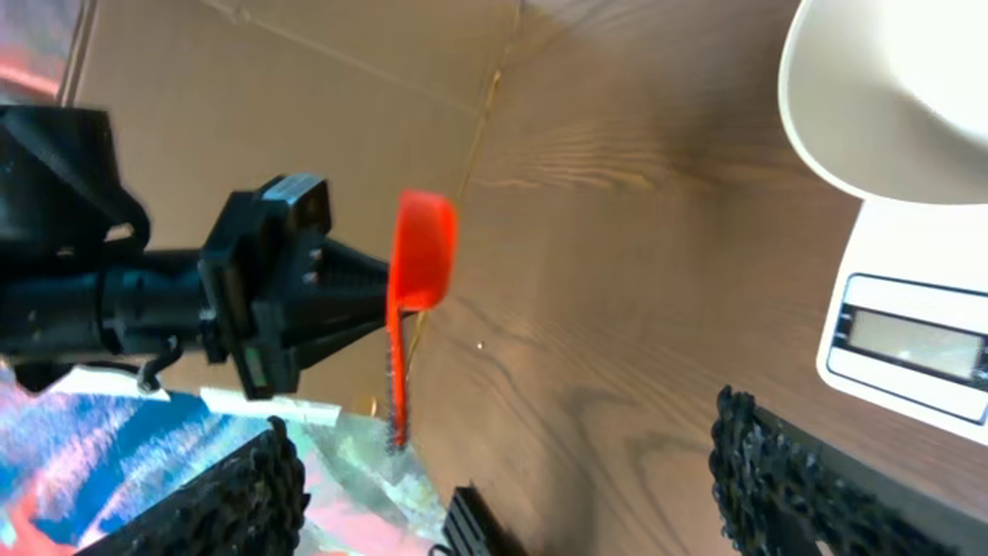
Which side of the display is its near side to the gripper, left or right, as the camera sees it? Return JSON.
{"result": "left"}

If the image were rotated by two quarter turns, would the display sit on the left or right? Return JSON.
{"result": "left"}

